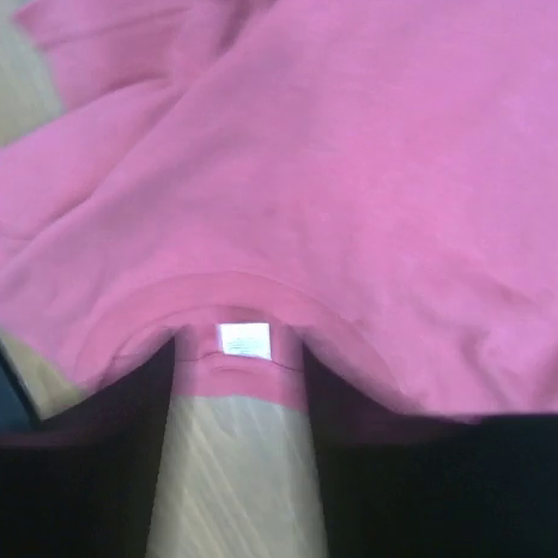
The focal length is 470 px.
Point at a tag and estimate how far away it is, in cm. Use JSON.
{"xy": [242, 339], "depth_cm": 26.8}
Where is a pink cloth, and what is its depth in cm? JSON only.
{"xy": [383, 171], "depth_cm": 23.5}
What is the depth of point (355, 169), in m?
0.236
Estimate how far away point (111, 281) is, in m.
0.268
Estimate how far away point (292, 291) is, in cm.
25.8
